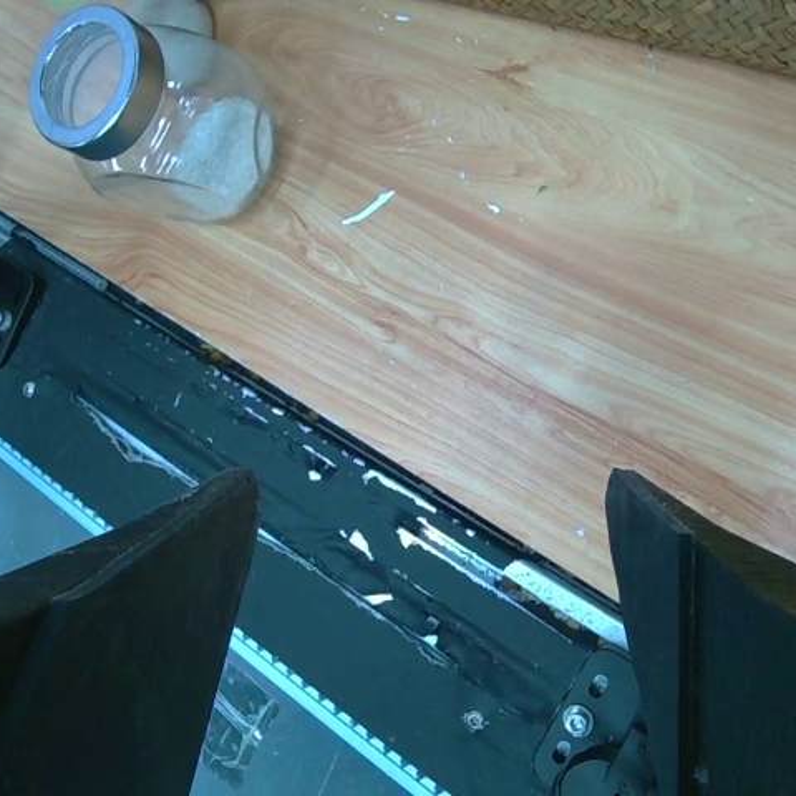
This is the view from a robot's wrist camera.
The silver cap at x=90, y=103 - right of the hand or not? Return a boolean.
False
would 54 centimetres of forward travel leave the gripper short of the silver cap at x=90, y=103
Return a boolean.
False
